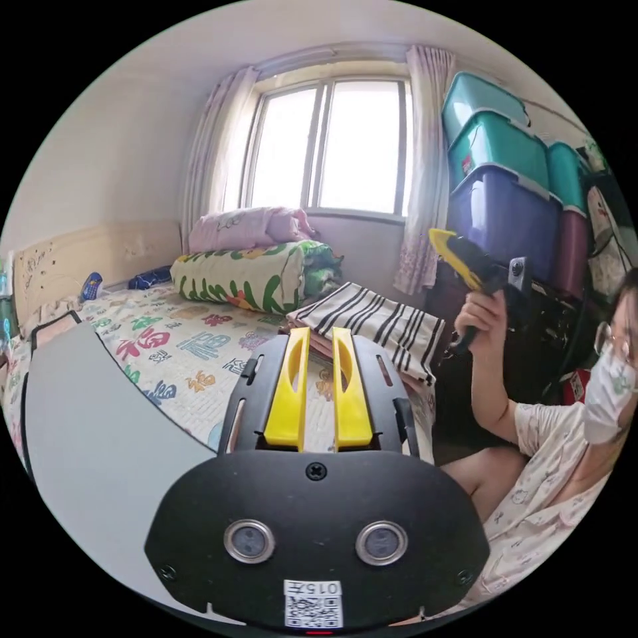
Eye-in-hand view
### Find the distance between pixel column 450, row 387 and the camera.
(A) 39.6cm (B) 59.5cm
(B)

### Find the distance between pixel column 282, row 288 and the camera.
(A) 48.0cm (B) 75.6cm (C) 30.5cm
(B)

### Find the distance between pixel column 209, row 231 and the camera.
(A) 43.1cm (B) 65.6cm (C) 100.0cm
(C)

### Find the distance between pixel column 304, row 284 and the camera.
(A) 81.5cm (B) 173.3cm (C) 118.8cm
(A)

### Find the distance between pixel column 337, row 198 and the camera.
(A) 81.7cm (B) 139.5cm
(B)

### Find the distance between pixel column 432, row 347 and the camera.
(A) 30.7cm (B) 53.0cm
(B)

